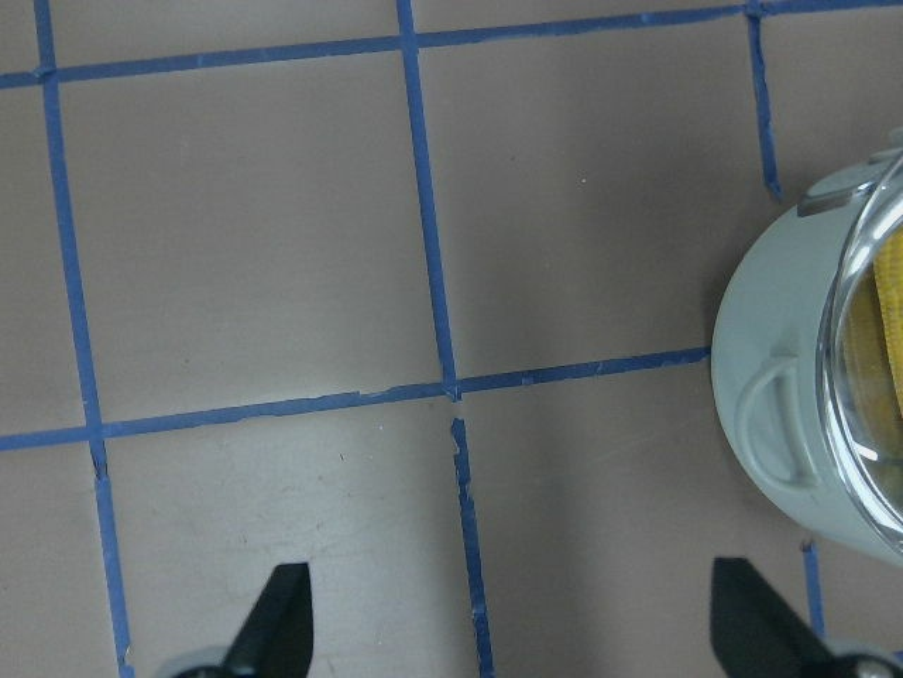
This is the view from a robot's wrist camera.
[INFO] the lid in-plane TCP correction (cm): 25.3 to the right and 2.8 up
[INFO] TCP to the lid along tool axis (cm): 27.7
